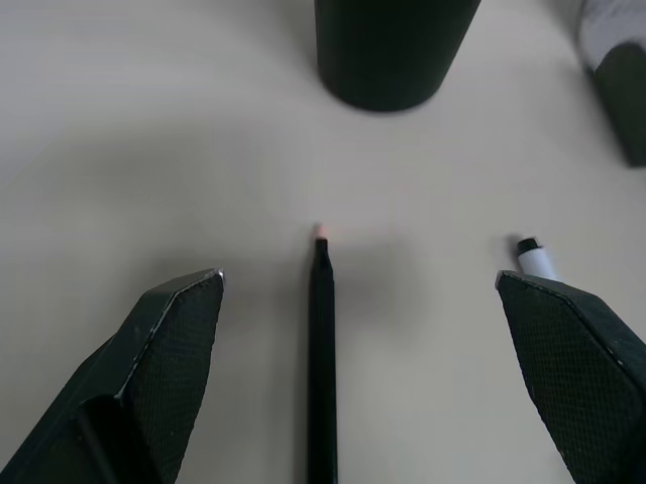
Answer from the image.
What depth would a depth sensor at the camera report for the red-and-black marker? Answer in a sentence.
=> The camera's distance to the red-and-black marker comes out to 5.1 inches.
